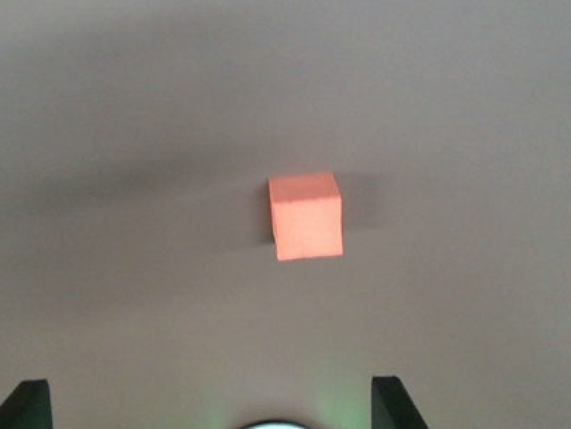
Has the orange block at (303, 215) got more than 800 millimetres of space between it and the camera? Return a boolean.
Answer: False
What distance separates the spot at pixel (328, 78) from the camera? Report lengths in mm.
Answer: Approx. 496 millimetres
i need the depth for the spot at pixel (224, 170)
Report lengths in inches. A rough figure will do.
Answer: Approx. 21 inches
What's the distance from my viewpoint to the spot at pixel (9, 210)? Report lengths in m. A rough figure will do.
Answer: Approx. 0.54 metres
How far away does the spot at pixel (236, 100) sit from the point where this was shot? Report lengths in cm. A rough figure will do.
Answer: Approx. 50 centimetres
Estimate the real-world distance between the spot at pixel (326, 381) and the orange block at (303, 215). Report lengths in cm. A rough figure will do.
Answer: Approx. 27 centimetres
